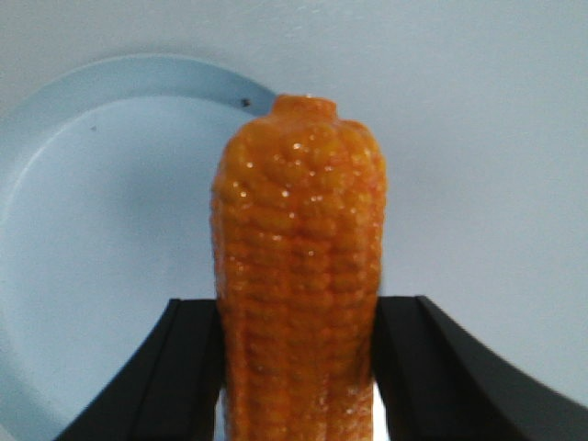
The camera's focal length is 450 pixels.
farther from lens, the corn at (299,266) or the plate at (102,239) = the plate
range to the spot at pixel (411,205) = 197 millimetres
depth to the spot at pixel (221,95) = 198 millimetres
